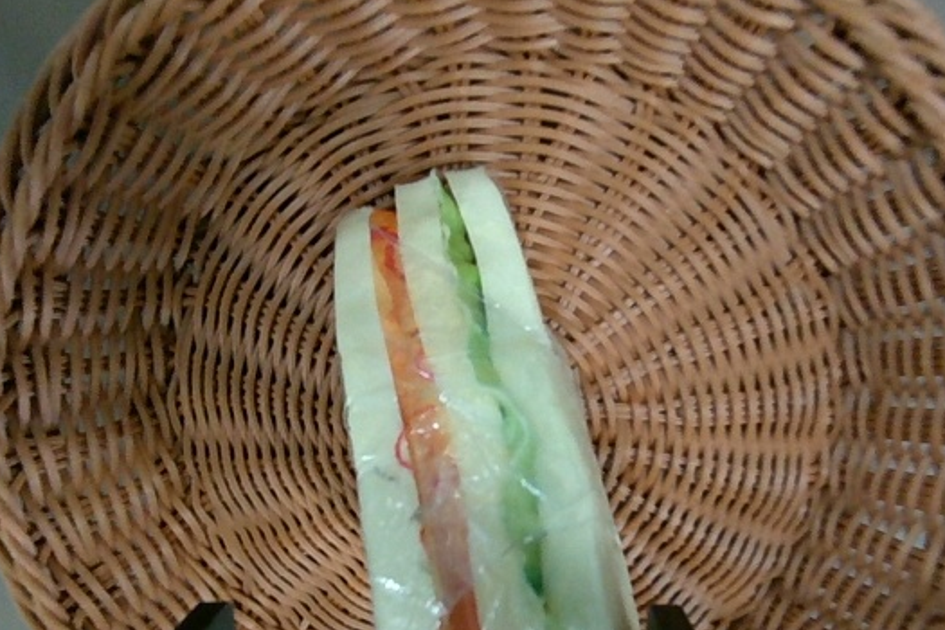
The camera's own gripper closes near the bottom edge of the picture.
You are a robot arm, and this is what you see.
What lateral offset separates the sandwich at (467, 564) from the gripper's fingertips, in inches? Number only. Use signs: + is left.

-0.2

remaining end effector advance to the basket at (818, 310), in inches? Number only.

2.4

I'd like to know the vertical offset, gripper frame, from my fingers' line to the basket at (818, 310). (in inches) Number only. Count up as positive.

+2.7

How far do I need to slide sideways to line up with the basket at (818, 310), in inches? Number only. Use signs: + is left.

-4.3

